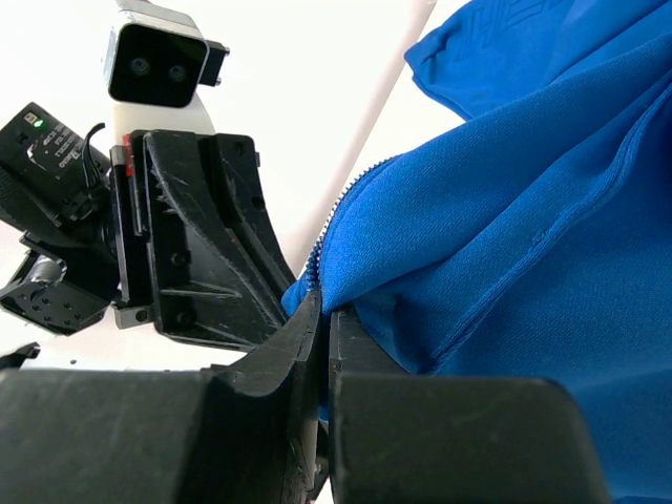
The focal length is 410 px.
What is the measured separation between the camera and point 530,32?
0.501 m

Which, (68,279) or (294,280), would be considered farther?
(68,279)

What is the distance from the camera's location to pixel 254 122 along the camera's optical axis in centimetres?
73.7

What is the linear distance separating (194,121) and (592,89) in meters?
0.190

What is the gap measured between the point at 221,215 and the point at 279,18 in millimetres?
643

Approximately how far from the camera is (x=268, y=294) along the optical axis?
0.172 meters

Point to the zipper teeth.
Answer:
(313, 260)

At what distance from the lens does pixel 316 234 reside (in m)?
0.824

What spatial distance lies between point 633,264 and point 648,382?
0.040 metres

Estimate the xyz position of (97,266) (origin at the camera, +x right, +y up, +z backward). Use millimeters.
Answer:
(-171, -12, -281)

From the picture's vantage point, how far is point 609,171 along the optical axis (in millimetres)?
136

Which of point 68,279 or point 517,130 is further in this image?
point 68,279

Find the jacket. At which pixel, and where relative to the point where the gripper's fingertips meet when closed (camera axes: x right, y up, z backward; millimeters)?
(526, 210), offset (64, 31, 18)

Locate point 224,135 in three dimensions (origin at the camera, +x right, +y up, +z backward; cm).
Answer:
(-6.3, 5.8, -21.3)

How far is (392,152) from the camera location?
69.4 centimetres

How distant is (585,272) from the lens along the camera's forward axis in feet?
0.448

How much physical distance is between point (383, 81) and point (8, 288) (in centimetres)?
71.2

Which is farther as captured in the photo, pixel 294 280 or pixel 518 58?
pixel 518 58

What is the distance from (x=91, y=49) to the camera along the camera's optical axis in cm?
61.6
